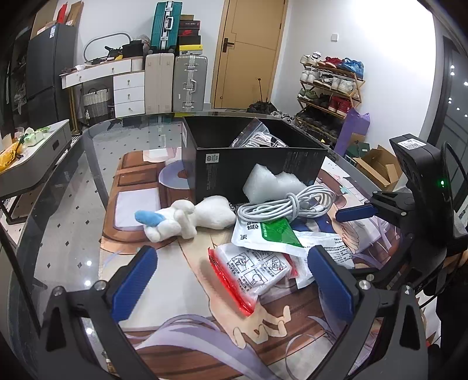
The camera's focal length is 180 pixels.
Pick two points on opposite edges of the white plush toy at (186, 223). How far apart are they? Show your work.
Actual size ≈ 3.7 cm
Edge pixels: (180, 199), (191, 238)
Size in the image = √((191 − 180)² + (238 − 199)²) = 41 px
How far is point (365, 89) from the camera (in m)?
1.108
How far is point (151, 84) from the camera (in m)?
1.450
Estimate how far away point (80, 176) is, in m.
0.852
